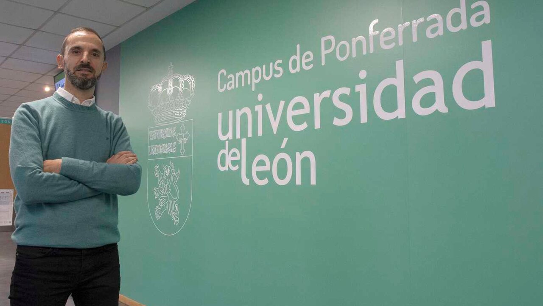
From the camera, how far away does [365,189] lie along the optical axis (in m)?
2.16

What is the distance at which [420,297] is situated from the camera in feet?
6.31

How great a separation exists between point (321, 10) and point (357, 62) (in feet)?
1.47

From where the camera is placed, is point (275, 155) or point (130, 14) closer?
point (275, 155)

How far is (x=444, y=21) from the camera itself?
6.26 feet

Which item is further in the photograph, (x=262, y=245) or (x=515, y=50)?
(x=262, y=245)

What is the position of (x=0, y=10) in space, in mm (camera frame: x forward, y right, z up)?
(3600, -2422, 1271)

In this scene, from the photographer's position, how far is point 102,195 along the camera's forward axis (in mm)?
1520

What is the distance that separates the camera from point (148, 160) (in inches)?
153

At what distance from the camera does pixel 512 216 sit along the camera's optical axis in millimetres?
1677

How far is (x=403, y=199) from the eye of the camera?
2004 millimetres

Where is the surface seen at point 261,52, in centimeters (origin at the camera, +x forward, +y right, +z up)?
(282, -7, 70)

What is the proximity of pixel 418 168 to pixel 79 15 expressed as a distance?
3359mm

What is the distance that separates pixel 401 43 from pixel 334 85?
0.44 m

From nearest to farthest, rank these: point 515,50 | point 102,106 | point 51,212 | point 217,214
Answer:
point 51,212 → point 515,50 → point 217,214 → point 102,106

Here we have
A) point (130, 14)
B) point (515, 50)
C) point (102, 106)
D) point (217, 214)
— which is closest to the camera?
point (515, 50)

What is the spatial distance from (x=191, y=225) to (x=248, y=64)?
1.38m

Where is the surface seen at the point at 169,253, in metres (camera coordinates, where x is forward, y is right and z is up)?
(3.52, -0.89, -0.88)

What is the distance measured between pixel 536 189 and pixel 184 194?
254 centimetres

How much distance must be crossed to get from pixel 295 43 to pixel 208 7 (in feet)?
3.61

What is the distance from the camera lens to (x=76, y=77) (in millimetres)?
1483

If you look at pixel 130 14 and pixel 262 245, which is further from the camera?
pixel 130 14

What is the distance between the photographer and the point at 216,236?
306 centimetres
